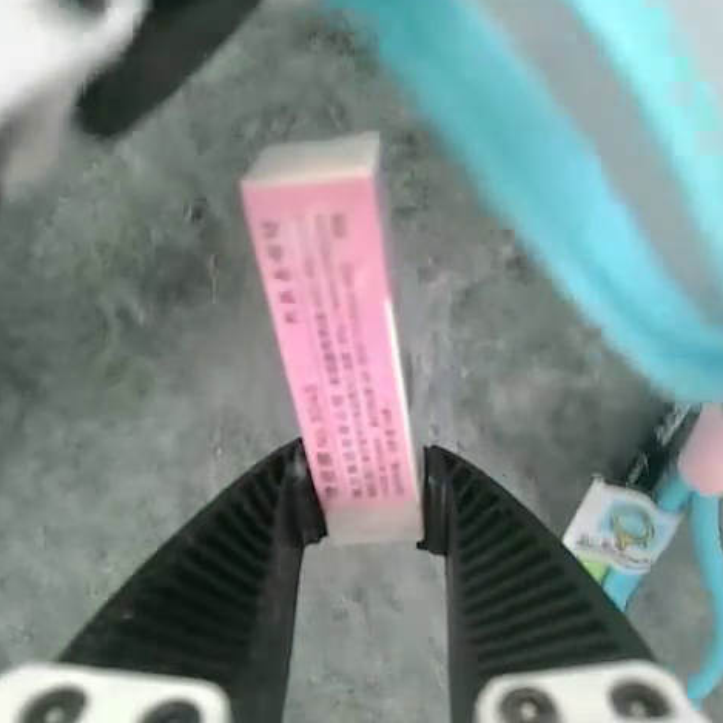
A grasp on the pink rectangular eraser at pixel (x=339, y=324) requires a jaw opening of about 0.7 inches.
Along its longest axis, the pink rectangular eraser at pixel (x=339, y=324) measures 2.7 inches.
